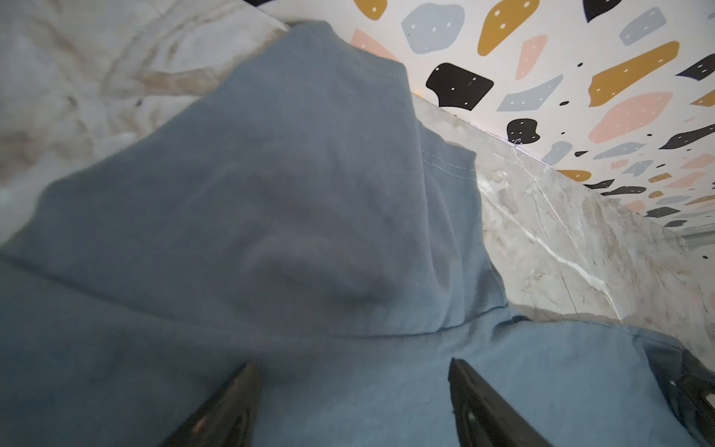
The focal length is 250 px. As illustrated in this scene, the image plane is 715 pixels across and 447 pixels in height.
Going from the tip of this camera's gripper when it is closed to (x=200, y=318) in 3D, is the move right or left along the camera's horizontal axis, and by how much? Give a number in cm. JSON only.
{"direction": "left", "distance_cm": 5.5}

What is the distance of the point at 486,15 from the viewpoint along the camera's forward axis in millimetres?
160

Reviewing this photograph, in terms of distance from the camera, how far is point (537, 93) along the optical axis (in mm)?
214

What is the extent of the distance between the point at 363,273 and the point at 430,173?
0.08 meters

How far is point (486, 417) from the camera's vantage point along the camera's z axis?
0.07 m

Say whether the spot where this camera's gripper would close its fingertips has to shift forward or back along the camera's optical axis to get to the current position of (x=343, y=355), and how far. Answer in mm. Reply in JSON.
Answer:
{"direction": "forward", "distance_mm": 21}

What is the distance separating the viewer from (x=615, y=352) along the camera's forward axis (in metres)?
0.25

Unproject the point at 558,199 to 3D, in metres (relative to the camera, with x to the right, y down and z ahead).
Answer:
(0.211, -0.033, 0.257)

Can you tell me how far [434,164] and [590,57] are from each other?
0.14 m

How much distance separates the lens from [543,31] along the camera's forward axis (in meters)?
0.17

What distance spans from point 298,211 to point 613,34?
0.24m

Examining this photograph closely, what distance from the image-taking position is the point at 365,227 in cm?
13.5

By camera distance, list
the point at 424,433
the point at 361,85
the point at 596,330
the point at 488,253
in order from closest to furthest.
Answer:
1. the point at 424,433
2. the point at 361,85
3. the point at 488,253
4. the point at 596,330

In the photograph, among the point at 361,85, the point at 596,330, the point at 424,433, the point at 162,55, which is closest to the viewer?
the point at 162,55

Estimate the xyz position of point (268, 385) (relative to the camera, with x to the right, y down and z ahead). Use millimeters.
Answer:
(-33, 56, 99)

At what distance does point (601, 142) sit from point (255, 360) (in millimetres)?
376

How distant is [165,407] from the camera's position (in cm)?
8.3

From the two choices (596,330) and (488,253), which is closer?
(488,253)

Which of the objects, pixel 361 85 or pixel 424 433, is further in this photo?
pixel 361 85

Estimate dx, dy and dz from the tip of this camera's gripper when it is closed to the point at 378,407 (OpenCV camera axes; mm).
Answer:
(13, 26, 24)

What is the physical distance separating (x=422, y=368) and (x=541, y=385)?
0.369ft

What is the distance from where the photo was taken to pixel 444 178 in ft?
0.58

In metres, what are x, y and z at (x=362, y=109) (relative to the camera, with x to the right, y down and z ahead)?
(0.006, -0.071, 0.152)

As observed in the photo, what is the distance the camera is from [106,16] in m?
0.10

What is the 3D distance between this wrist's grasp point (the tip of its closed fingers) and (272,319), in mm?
39

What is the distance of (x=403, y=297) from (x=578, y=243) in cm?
23.9
